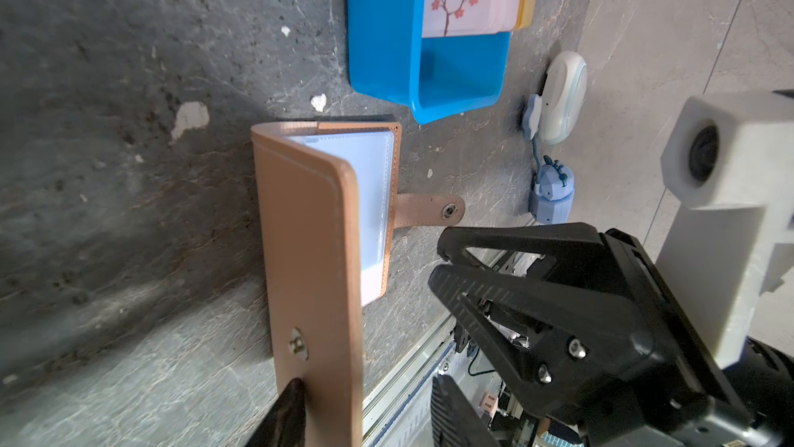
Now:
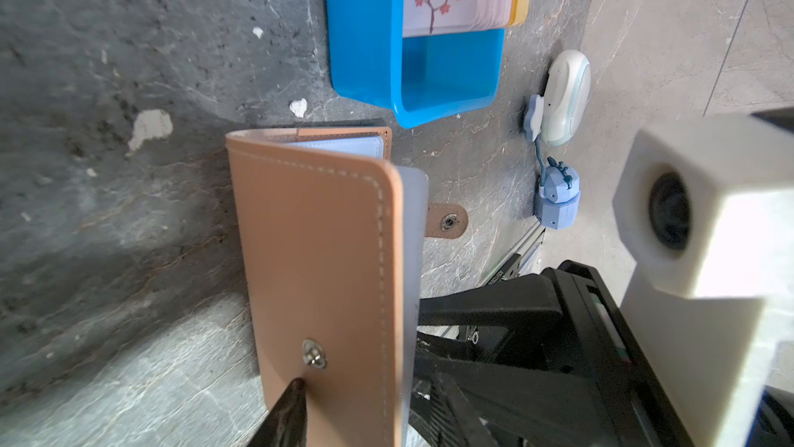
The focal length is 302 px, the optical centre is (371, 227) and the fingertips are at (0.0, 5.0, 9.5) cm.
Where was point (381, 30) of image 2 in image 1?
[400, 31]
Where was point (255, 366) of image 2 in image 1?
[270, 348]
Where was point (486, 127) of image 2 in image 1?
[487, 124]
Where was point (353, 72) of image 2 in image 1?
[371, 70]
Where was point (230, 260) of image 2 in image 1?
[254, 244]
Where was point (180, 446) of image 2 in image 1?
[205, 418]
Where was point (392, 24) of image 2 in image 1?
[412, 25]
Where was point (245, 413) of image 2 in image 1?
[262, 390]
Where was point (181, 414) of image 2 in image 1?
[206, 388]
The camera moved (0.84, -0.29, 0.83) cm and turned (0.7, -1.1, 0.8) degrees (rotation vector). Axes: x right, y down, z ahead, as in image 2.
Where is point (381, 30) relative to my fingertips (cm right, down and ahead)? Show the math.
Match in image 1: (400, 31)
Lens distortion: small
With the camera's turn undone = (400, 31) rotated by (-0.7, 1.1, -0.8) degrees = (403, 35)
Disparity in x = 403 - 381 = 22 px
Pixels from centre = 403 - 371 = 32 px
Depth = (focal length · move right - pixels from centre · move ahead) / disparity = (302 · 0.84 - 32 · 0.83) / 22 = (253.68 - 26.56) / 22 = 227.12 / 22 = 10.3 cm
Right of the camera ≈ 0.3 cm
Down from the camera ≈ -6.3 cm
From the fingertips = (right, down, depth) - fingertips = (0.3, -6.3, 10.3) - (0.0, 5.0, 9.5) = (0.3, -11.3, 0.8) cm
Between the fingers? no
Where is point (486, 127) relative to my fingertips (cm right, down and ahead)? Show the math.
Match in image 1: (487, 124)
Lens distortion: small
With the camera's turn undone = (487, 124) rotated by (-0.7, 1.1, -0.8) degrees = (492, 126)
Disparity in x = 492 - 486 = 6 px, too small to triangulate
Estimated depth ≈ 26.8 cm
Right of the camera ≈ 10.3 cm
Down from the camera ≈ -8.3 cm
From the fingertips = (right, down, depth) - fingertips = (10.3, -8.3, 26.8) - (0.0, 5.0, 9.5) = (10.3, -13.3, 17.3) cm
Between the fingers? no
